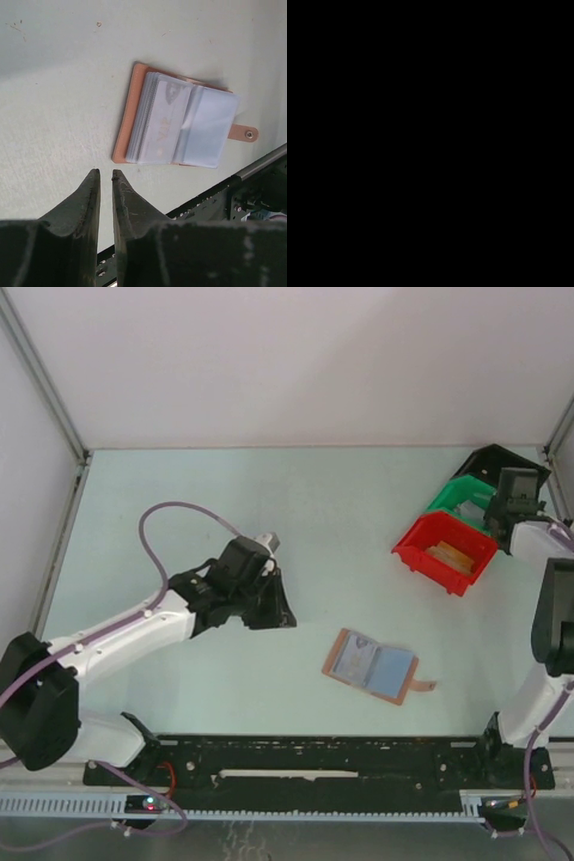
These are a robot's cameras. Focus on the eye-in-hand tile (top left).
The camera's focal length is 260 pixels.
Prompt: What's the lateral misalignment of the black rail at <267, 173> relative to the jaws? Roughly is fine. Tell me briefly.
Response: Just about 28 cm to the right.

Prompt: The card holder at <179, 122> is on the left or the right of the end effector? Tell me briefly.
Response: Right.

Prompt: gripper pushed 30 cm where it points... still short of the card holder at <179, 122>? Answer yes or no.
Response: No

